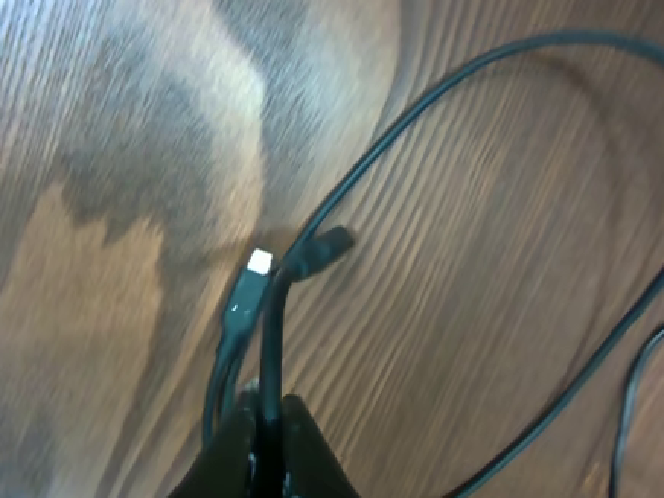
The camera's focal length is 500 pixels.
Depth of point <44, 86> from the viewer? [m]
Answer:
approximately 0.153 m
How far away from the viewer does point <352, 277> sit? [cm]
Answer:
approximately 19.8 cm
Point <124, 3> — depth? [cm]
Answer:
approximately 15.5 cm
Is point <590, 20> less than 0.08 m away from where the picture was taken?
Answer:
no
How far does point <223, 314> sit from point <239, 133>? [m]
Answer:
approximately 0.068 m
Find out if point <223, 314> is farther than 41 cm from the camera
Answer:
no
